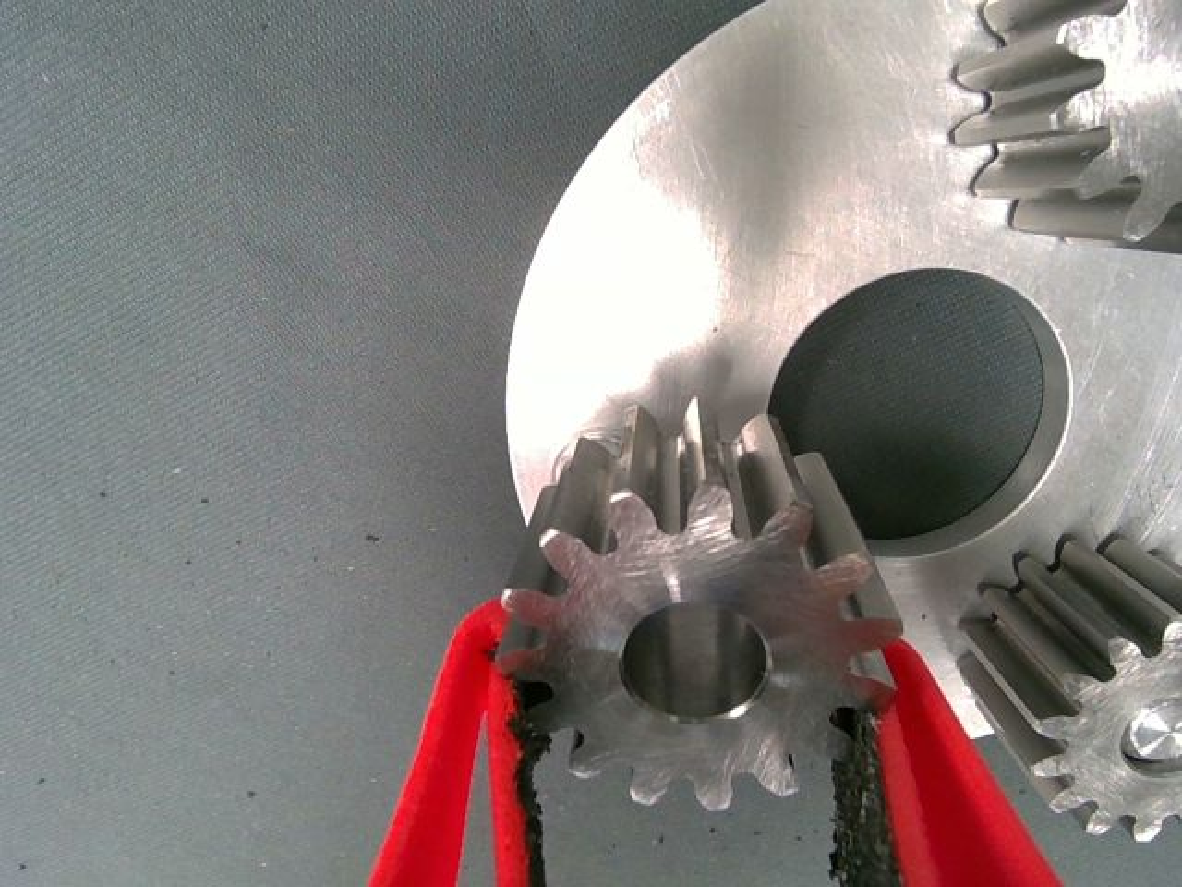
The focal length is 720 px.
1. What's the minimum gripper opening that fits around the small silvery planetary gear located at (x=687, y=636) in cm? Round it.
4 centimetres
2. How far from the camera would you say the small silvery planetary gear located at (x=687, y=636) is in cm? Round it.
8 centimetres
